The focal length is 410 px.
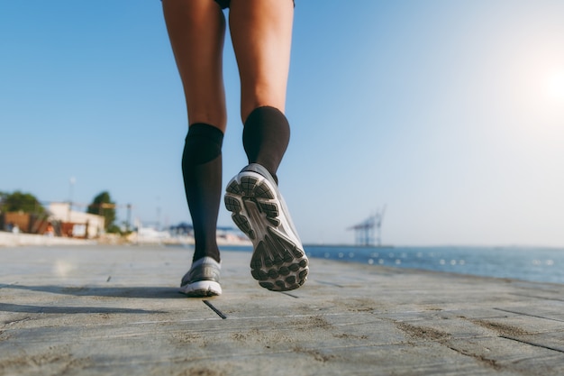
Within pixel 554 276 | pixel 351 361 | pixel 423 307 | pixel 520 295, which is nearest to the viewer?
pixel 351 361

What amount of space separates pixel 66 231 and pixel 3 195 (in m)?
16.5

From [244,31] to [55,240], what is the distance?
20254 mm

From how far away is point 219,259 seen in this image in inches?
57.0

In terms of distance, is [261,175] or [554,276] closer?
[261,175]

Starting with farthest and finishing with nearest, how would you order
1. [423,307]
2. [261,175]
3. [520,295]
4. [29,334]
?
1. [520,295]
2. [423,307]
3. [261,175]
4. [29,334]

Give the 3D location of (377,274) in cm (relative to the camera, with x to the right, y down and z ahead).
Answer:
(65, 59, 281)

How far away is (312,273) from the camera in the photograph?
2.70 m

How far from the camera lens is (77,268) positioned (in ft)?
8.96

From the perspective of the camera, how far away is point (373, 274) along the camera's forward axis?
281cm

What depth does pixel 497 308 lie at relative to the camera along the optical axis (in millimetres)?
1292

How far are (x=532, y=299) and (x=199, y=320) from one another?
1299 mm

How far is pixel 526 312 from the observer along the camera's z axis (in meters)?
1.22

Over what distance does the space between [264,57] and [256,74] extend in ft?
0.18

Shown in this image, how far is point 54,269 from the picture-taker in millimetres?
2623

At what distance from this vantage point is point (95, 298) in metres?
1.32

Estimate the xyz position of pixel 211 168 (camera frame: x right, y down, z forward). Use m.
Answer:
(-0.24, -0.07, 1.41)

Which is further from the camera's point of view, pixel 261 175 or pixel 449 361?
pixel 261 175

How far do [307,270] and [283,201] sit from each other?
18cm

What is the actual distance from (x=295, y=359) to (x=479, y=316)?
27.5 inches

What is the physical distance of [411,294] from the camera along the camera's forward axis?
63.0 inches

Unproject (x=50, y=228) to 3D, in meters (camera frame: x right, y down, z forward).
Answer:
(-12.41, 2.18, 21.97)

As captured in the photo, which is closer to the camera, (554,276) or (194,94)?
(194,94)
